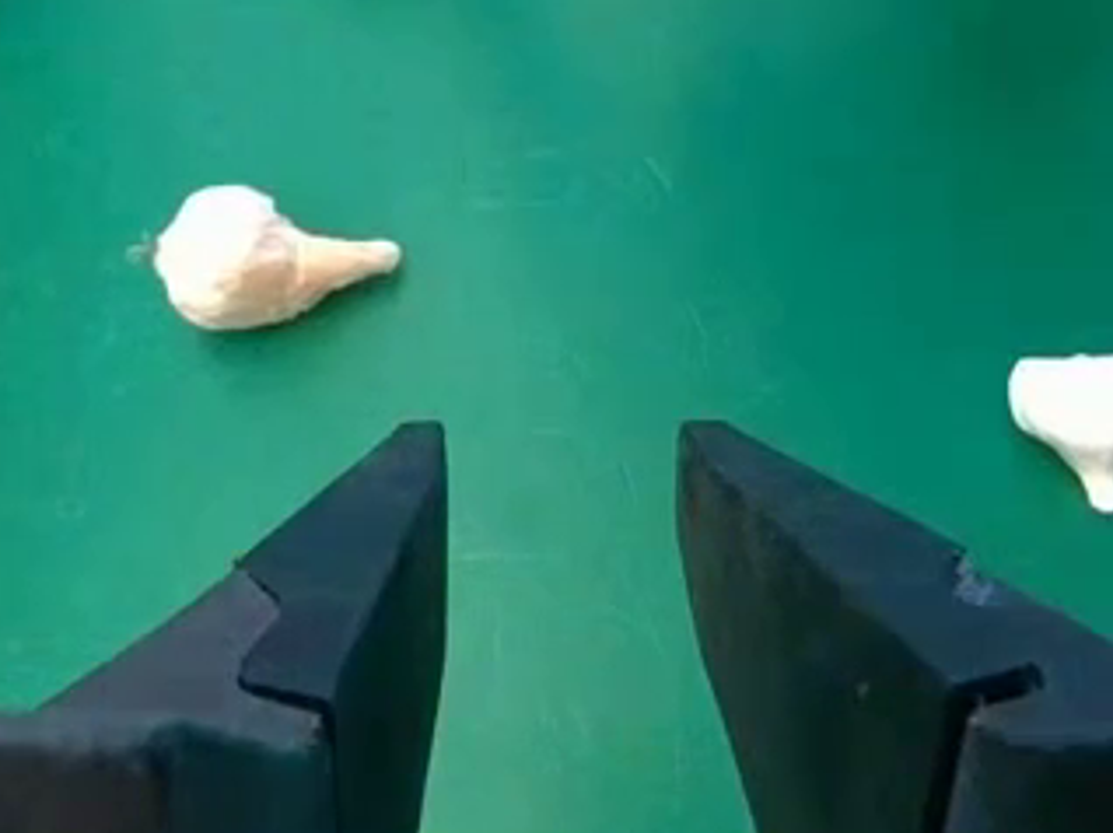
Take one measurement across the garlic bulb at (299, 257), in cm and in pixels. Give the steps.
Real size ≈ 7.4 cm
Edge pixels: (155, 257), (400, 257)
Size in pixels = 400 − 155 = 245 px
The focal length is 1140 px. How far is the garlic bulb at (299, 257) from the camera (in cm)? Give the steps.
Distance from the camera = focal length × real size / size in pixels = 1140 × 7.4 / 245 = 34.4 cm
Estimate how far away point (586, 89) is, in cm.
38.8
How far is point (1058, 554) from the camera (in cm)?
29.2
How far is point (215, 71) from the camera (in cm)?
41.3
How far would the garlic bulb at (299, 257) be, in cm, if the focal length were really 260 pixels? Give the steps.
Distance from the camera = focal length × real size / size in pixels = 260 × 7.4 / 245 = 7.9 cm
